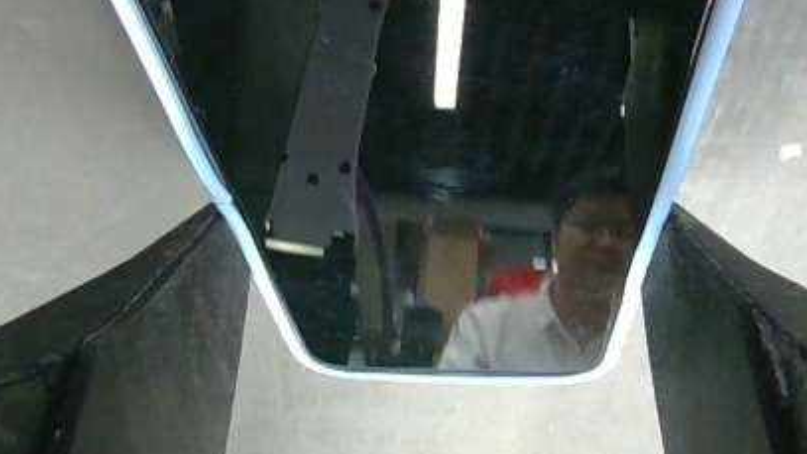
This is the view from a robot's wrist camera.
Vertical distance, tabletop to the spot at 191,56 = 2.8 cm
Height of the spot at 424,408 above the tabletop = 0.0 cm
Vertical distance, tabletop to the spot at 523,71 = 2.8 cm
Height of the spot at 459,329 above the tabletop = 2.8 cm
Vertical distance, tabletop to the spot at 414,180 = 2.7 cm
